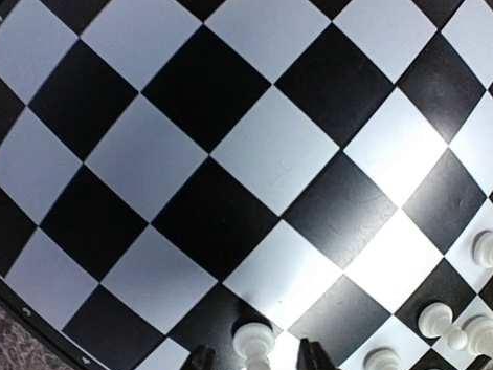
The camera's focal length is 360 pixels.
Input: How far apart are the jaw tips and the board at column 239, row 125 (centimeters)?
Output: 7.3 centimeters.
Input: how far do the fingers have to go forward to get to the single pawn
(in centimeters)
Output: 2.1 centimeters.
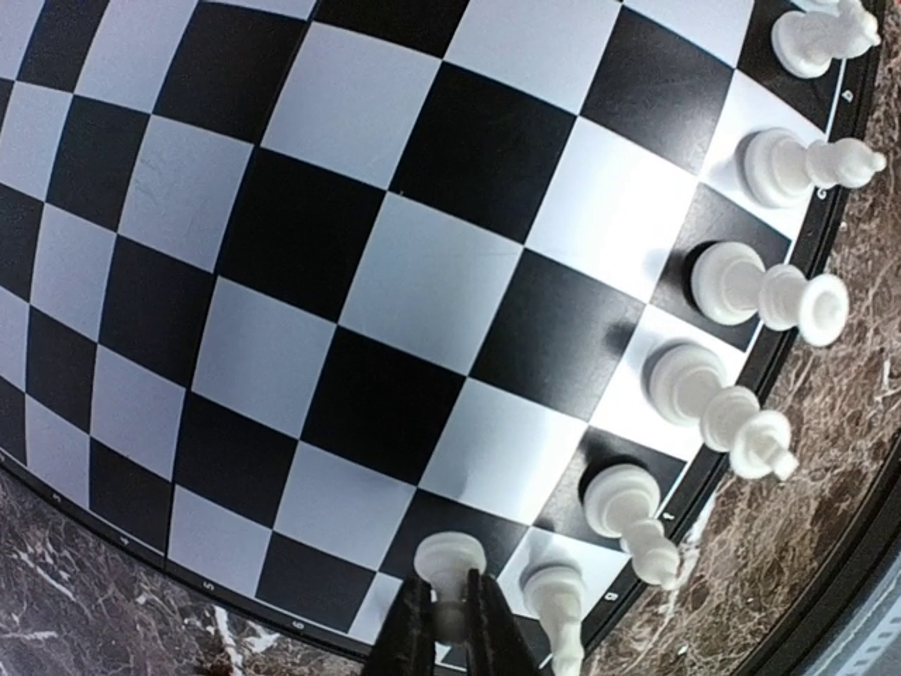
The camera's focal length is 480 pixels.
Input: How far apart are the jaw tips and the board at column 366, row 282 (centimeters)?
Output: 7.0 centimeters.
